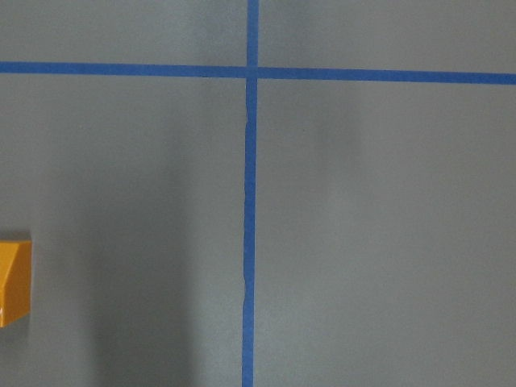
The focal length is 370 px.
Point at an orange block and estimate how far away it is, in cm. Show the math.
Pixel: (12, 283)
Opposite edges: (16, 232), (16, 321)
Apparent size = 321 - 232 = 89 px
Physical size ~ 7.4 cm
Distance from the camera = focal length * physical size / apparent size = 370 * 7.4 / 89 = 30.8 cm
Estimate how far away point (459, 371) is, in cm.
34.0
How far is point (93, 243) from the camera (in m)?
0.325
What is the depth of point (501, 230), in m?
0.341
